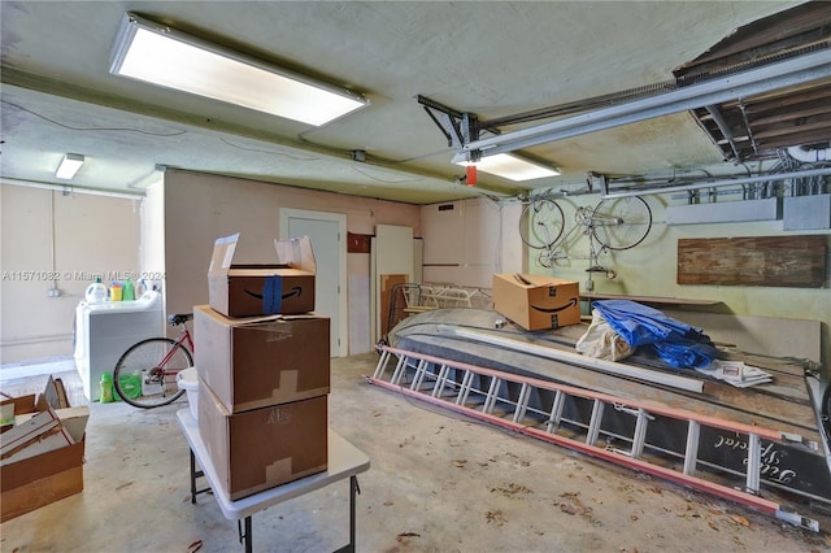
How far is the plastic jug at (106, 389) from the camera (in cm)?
375.6
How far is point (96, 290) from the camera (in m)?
4.383
